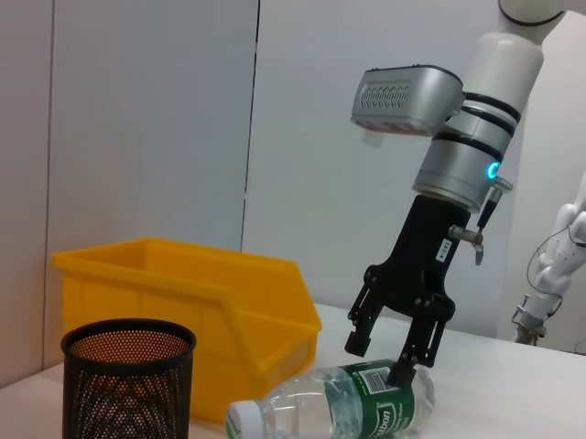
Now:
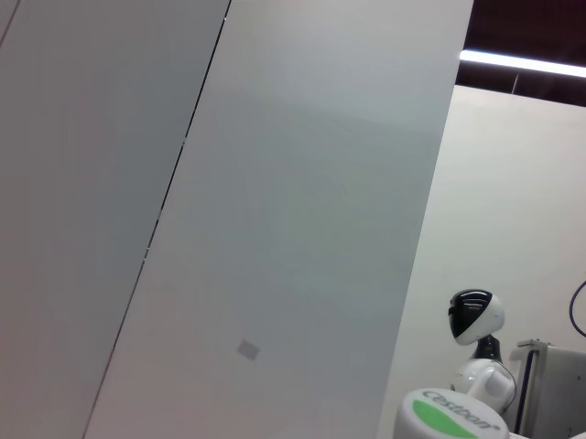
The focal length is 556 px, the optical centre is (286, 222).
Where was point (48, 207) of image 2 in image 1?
[153, 28]
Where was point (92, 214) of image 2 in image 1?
[194, 30]
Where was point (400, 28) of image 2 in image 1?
out of view
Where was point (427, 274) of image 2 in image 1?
[560, 38]
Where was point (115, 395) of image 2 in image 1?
[260, 200]
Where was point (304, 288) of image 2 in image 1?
[420, 62]
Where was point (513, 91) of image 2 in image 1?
out of view
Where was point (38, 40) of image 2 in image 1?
out of view
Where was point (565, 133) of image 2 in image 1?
out of view
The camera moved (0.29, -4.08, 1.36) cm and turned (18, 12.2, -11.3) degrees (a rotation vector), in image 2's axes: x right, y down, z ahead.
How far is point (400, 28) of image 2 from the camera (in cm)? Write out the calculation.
Match in image 1: out of view, so can't triangulate
Estimated depth ≈ 90.4 cm
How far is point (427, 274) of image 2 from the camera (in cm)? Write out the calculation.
Match in image 1: (560, 38)
Lens distortion: small
Corrected for the turn = (560, 38) rotated by (-18, -12.2, 11.3) degrees = (428, 265)
Shift in y = 265 − 274 = -9 px, too small to triangulate
Estimated depth ≈ 273.6 cm
